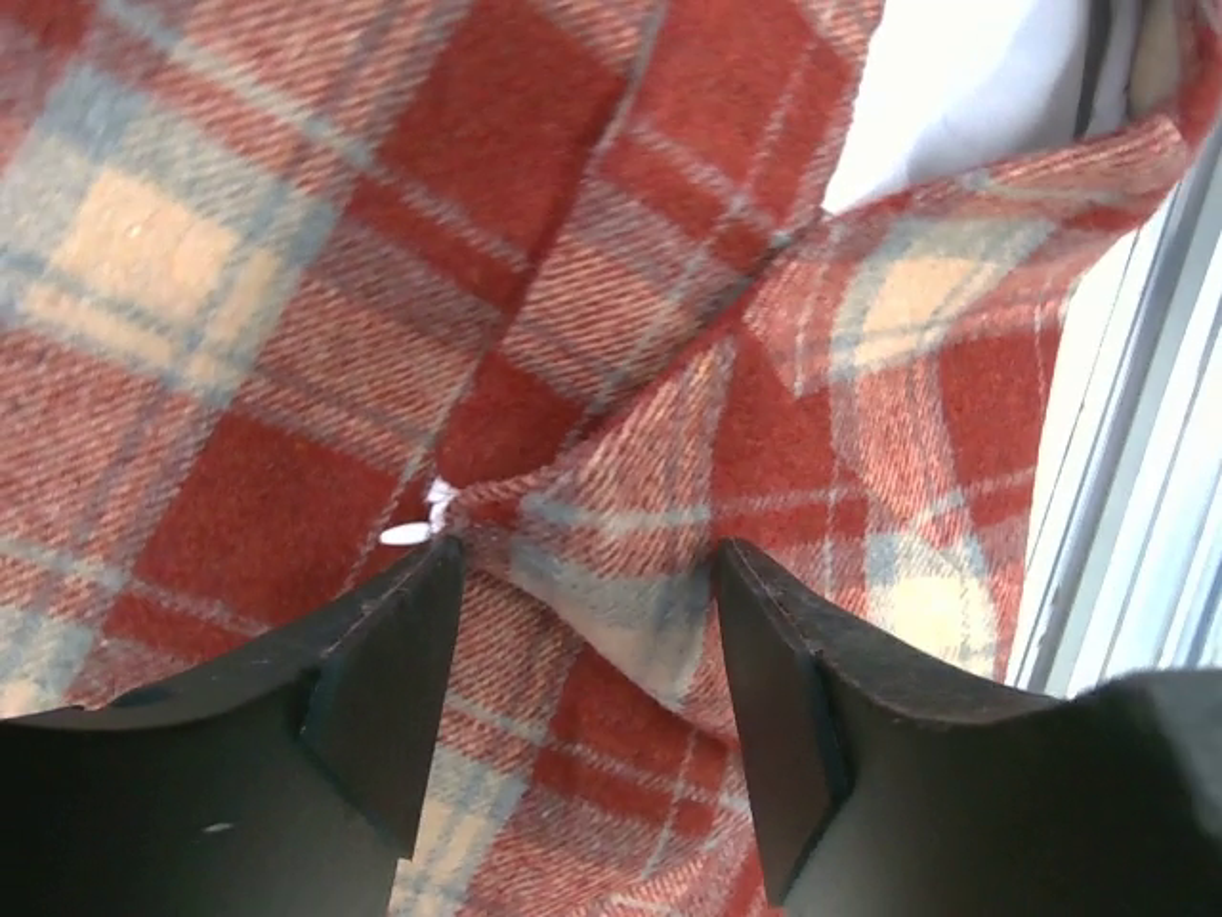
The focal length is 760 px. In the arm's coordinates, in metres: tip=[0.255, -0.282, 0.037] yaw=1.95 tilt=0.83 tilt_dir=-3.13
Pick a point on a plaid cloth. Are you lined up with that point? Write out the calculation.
Plaid cloth: pixel (337, 253)
Going straight down, the gripper lands at: (563, 535)
Gap right in the image ≈ -0.041 m
Gap up in the image ≈ 0.055 m
Image right, in the arm's axes = (cos(yaw), sin(yaw)) = (cos(1.95), sin(1.95)) = (-0.370, 0.929)
Image up, in the arm's axes = (-sin(yaw), cos(yaw)) = (-0.929, -0.370)
Move = gap right * image right + gap up * image up = -0.041 * (-0.370, 0.929) + 0.055 * (-0.929, -0.370) = (-0.036, -0.058) m
Goal = tip + move = (0.255, -0.282) + (-0.036, -0.058) = (0.219, -0.340) m
Length of the move = sqrt((-0.036)^2 + (-0.058)^2) = 0.068 m
Lined up (within 0.02 m)? 0.068 >= 0.02, so no
